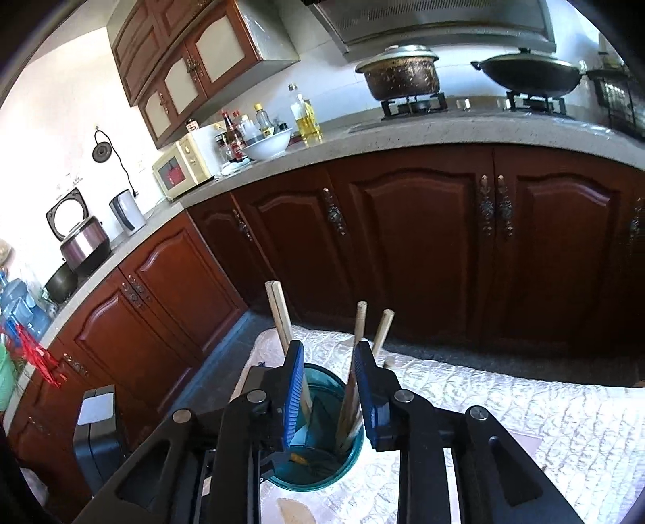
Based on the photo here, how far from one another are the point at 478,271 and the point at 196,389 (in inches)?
53.99

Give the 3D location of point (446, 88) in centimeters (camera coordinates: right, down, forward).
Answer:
(47.3, -77.0, 64.9)

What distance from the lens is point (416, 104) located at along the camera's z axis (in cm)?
56.0

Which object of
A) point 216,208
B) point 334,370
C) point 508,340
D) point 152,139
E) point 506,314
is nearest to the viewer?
point 334,370

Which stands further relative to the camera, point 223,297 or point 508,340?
point 223,297

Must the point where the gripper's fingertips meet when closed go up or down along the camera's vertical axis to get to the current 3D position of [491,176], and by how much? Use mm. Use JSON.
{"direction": "up", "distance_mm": 268}

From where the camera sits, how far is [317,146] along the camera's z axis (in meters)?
0.53

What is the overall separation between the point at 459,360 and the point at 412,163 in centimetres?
68.6

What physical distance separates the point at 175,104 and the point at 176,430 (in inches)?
60.92

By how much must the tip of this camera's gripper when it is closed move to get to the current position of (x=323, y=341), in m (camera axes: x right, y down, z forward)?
(-0.004, 0.047, 0.245)

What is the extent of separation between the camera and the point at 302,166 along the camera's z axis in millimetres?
606

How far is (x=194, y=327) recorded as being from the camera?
1.13m

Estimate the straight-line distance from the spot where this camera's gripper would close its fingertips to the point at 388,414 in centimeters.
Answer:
5.7

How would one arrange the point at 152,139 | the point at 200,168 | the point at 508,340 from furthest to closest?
the point at 152,139, the point at 200,168, the point at 508,340

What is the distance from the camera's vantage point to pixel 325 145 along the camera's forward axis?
0.52 m

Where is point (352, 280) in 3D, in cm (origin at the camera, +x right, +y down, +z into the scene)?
(9.4, -2.1, 82.8)

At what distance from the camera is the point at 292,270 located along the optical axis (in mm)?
953

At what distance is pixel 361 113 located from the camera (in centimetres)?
89.0

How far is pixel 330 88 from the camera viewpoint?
85.9cm

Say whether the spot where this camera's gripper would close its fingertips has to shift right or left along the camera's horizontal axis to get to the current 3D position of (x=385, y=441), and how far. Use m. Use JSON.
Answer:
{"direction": "right", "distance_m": 0.020}

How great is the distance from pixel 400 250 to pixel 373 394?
619 millimetres

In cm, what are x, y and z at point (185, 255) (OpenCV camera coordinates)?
(-66.0, -14.7, 104.2)

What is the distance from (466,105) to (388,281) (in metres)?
0.57

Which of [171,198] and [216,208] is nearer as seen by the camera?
[216,208]

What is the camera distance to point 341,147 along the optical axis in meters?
0.51

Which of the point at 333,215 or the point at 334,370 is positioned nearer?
the point at 334,370

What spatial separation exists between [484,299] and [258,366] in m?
0.62
